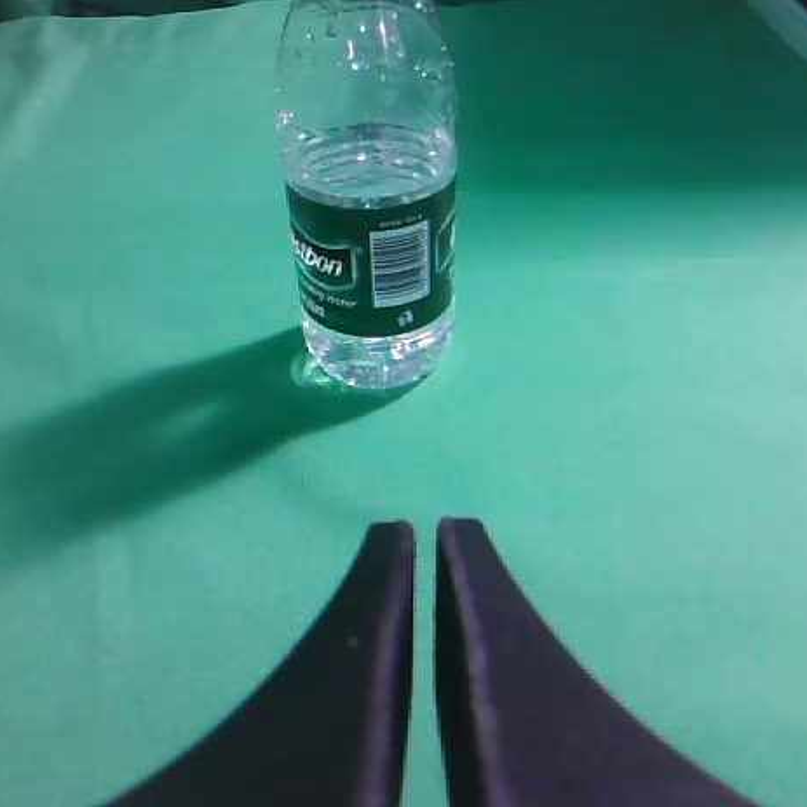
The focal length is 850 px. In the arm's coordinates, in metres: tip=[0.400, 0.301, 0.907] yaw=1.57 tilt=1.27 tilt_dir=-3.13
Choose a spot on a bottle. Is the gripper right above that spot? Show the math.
Bottle: pixel (365, 61)
Going straight down, the gripper lands: below the image
Error right in the image ≈ -0.018 m
Error up in the image ≈ 0.184 m
Image right, in the arm's axes = (cos(yaw), sin(yaw)) = (cos(1.57), sin(1.57)) = (0.001, 1.000)
Image up, in the arm's axes = (-sin(yaw), cos(yaw)) = (-1.000, 0.001)
Move = error right * image right + error up * image up = -0.018 * (0.001, 1.000) + 0.184 * (-1.000, 0.001) = (-0.184, -0.018) m
Goal = tip + move = (0.400, 0.301) + (-0.184, -0.018) = (0.216, 0.283) m
Distance to move = sqrt((-0.184)^2 + (-0.018)^2) = 0.185 m
Lined up (within 0.02 m)? 0.185 >= 0.02, so no
